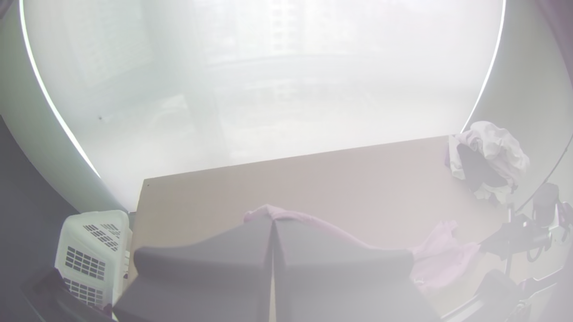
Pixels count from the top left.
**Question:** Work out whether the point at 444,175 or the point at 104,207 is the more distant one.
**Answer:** The point at 104,207.

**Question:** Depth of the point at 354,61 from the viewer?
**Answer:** Approx. 521 mm.

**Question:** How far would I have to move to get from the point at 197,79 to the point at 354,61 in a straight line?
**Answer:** Approx. 457 mm.

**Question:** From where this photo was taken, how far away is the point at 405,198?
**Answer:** Approx. 450 mm.

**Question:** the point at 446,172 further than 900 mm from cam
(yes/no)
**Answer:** No.

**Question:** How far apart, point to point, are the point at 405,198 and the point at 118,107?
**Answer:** Approx. 879 mm.

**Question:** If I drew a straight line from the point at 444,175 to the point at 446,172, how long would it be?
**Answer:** Approx. 22 mm.

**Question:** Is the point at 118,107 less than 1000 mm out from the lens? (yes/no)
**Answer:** Yes.

